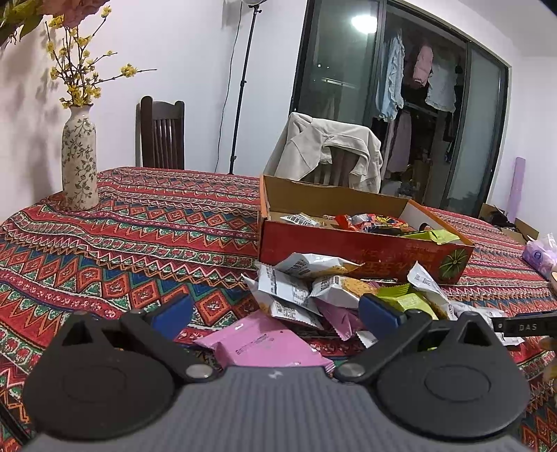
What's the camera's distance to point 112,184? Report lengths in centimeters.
51.4 cm.
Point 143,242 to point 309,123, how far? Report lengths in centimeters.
108.5 cm.
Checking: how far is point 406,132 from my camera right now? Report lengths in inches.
121.9 in.
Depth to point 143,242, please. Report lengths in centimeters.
32.6 cm.
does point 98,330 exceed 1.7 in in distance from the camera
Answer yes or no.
Yes.
